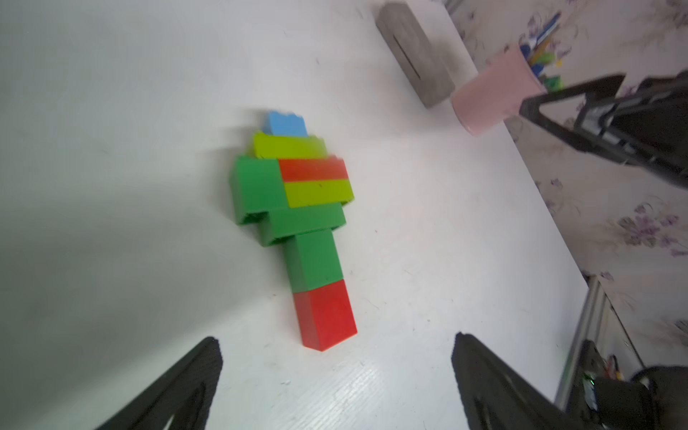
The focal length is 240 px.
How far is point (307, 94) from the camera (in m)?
0.273
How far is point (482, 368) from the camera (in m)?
0.078
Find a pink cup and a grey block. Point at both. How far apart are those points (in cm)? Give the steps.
Pink cup: at (491, 100), depth ≈ 40.8 cm
Grey block: at (413, 56), depth ≈ 37.4 cm
Offset in the image plane ≈ 15.1 cm
Depth offset = 40.8 - 37.4 = 3.4 cm
Total distance = √(offset in the image plane² + depth offset²) = √(15.1² + 3.4²) = 15.5 cm
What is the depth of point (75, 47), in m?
0.171
